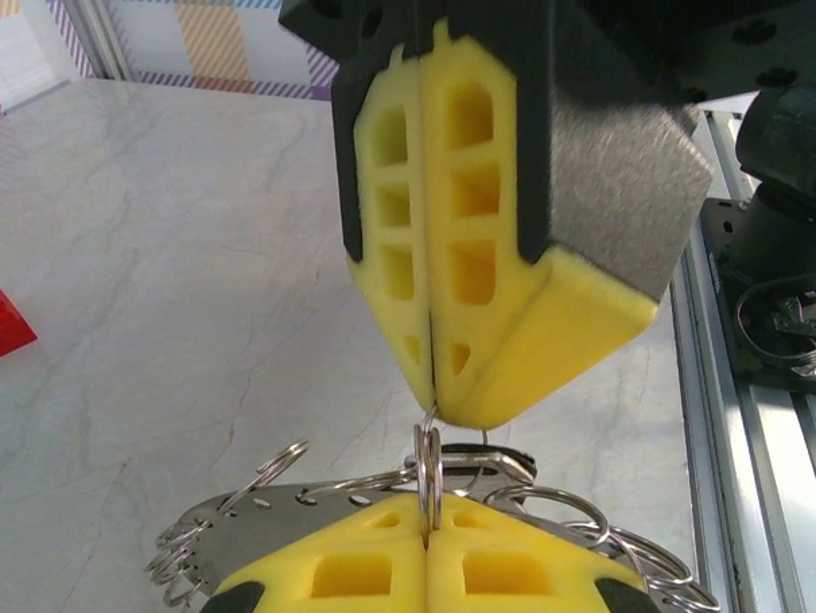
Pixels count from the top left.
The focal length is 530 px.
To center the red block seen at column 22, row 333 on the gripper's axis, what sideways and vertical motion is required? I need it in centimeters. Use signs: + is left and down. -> (+25, +8)
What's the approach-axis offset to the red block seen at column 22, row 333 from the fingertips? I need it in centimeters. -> 23
